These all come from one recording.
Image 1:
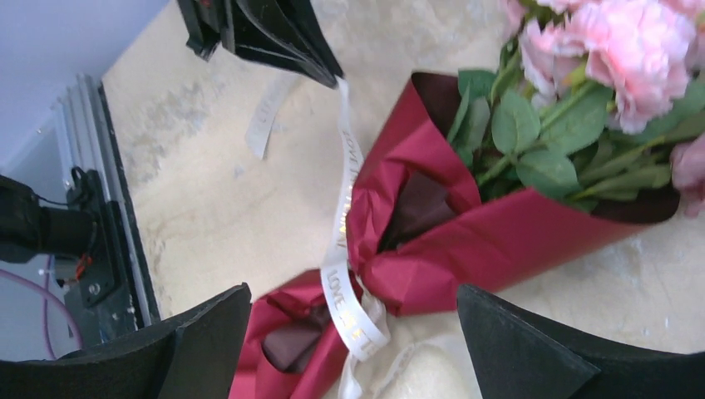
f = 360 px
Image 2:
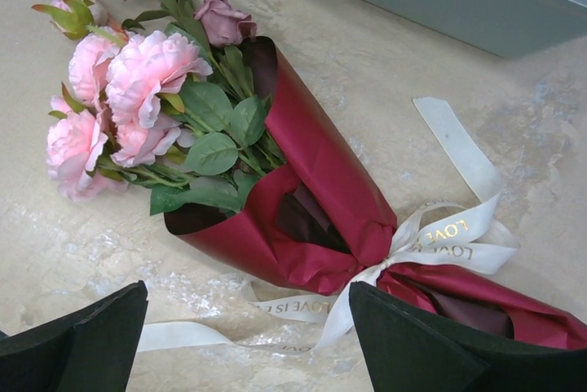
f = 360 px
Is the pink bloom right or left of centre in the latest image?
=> left
